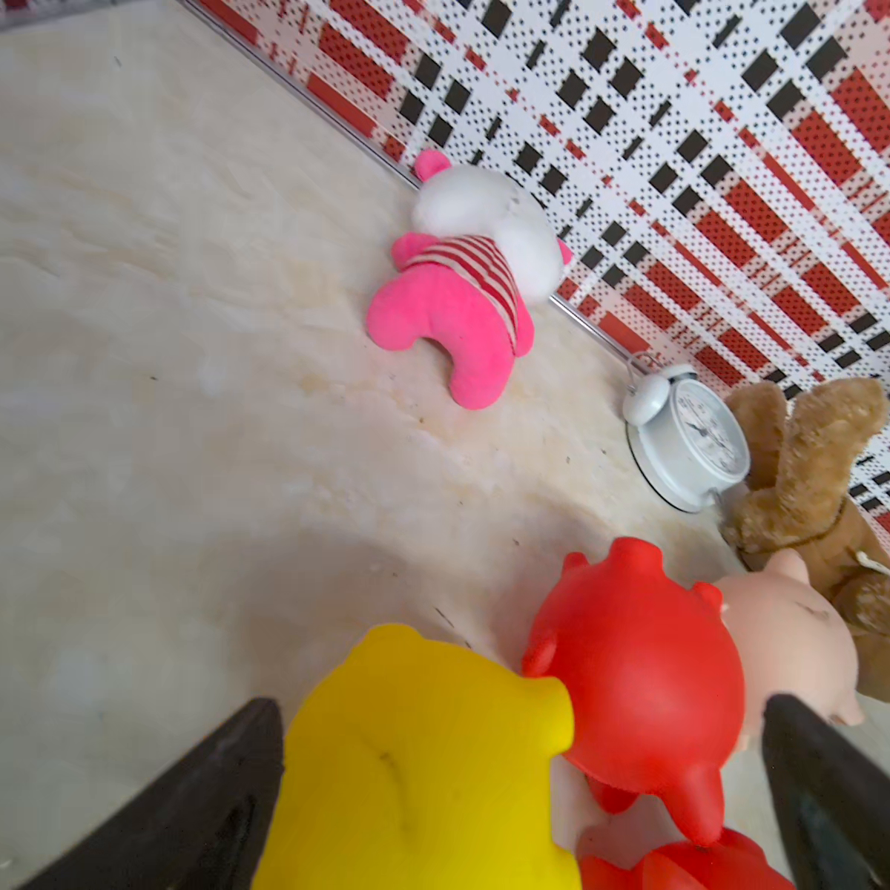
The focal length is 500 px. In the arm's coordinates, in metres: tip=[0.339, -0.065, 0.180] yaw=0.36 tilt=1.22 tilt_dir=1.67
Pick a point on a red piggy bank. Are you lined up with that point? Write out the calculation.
Red piggy bank: at (633, 638)
Going straight down, the gripper lands at: (354, 774)
Gap right in the picture ≈ 0.123 m
Gap up in the picture ≈ 0.060 m
Picture right, in the arm's axes = (cos(yaw), sin(yaw)) = (cos(0.36), sin(0.36)) = (0.936, 0.352)
Picture up, in the arm's axes = (-sin(yaw), cos(yaw)) = (-0.352, 0.936)
Move = gap right * picture right + gap up * picture up = 0.123 * (0.936, 0.352) + 0.060 * (-0.352, 0.936) = (0.094, 0.099) m
Target = tip + move = (0.339, -0.065) + (0.094, 0.099) = (0.433, 0.034) m
Length of the move = sqrt(0.094^2 + 0.099^2) = 0.137 m
Lined up (within 0.02 m)? 0.137 >= 0.02, so no
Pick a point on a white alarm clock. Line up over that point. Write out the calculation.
White alarm clock: at (682, 428)
Going straight down, the gripper lands at: (354, 774)
Gap right in the picture ≈ 0.250 m
Gap up in the picture ≈ 0.260 m
Picture right, in the arm's axes = (cos(yaw), sin(yaw)) = (cos(0.36), sin(0.36)) = (0.936, 0.352)
Picture up, in the arm's axes = (-sin(yaw), cos(yaw)) = (-0.352, 0.936)
Move = gap right * picture right + gap up * picture up = 0.250 * (0.936, 0.352) + 0.260 * (-0.352, 0.936) = (0.142, 0.331) m
Target = tip + move = (0.339, -0.065) + (0.142, 0.331) = (0.481, 0.266) m
Length of the move = sqrt(0.142^2 + 0.331^2) = 0.360 m
Lined up before moving (within 0.02 m)? 0.360 >= 0.02, so no
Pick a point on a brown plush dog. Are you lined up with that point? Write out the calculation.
Brown plush dog: at (796, 511)
Going straight down, the gripper lands at: (354, 774)
Gap right in the picture ≈ 0.349 m
Gap up in the picture ≈ 0.204 m
Picture right, in the arm's axes = (cos(yaw), sin(yaw)) = (cos(0.36), sin(0.36)) = (0.936, 0.352)
Picture up, in the arm's axes = (-sin(yaw), cos(yaw)) = (-0.352, 0.936)
Move = gap right * picture right + gap up * picture up = 0.349 * (0.936, 0.352) + 0.204 * (-0.352, 0.936) = (0.255, 0.314) m
Target = tip + move = (0.339, -0.065) + (0.255, 0.314) = (0.594, 0.249) m
Length of the move = sqrt(0.255^2 + 0.314^2) = 0.405 m
Lined up (within 0.02 m)? 0.405 >= 0.02, so no
